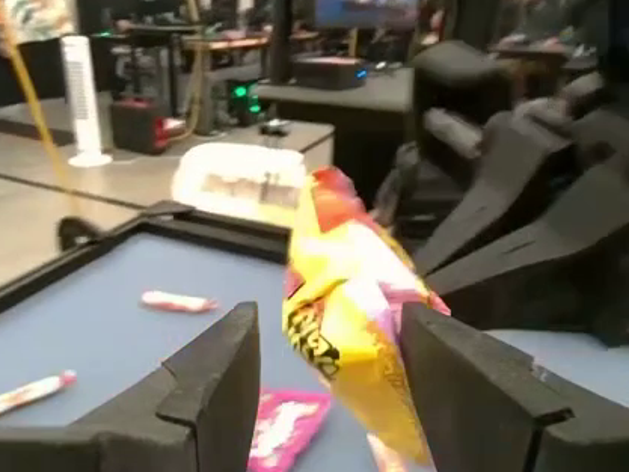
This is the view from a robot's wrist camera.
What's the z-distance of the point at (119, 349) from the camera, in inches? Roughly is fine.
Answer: 17in.
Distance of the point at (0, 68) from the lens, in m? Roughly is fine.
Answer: 4.53m.
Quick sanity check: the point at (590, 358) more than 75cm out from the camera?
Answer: No.
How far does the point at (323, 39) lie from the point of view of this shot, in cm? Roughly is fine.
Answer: 99cm.
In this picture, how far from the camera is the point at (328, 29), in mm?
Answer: 921mm.
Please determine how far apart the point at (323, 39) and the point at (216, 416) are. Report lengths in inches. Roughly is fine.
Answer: 40in.
